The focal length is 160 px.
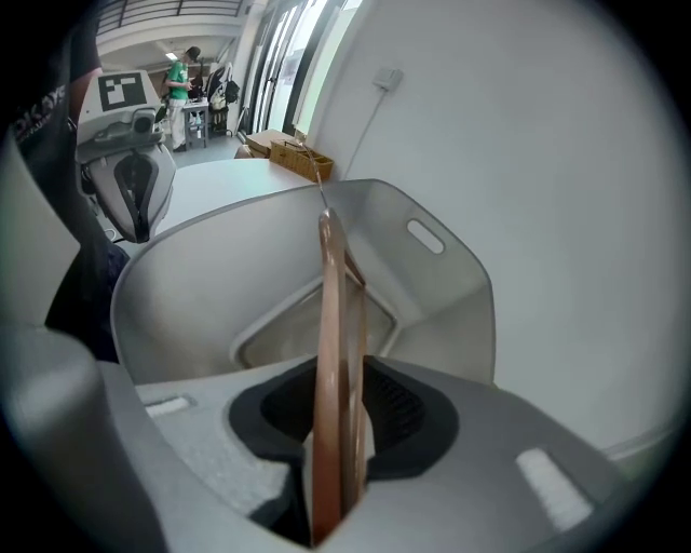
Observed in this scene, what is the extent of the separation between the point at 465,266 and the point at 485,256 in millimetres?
253

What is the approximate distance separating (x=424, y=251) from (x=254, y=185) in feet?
2.039

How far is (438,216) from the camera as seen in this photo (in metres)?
0.470

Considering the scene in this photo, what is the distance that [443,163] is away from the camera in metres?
0.394

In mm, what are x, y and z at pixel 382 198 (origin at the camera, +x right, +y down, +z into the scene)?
(67, -141, 276)

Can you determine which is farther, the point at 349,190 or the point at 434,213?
the point at 434,213

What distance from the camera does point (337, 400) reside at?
0.258 ft

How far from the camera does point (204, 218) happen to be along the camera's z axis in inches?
3.80

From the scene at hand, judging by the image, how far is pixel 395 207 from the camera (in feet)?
0.931

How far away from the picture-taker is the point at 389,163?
0.517m

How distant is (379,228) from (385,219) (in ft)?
0.075

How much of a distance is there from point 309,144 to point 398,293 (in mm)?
920

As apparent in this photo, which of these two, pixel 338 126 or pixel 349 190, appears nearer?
pixel 349 190

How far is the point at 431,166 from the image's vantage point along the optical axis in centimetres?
42.3

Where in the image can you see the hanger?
(337,325)

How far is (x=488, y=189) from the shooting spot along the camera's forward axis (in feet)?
1.094

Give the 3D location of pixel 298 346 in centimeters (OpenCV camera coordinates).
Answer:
(-9.2, 13.8, 29.7)
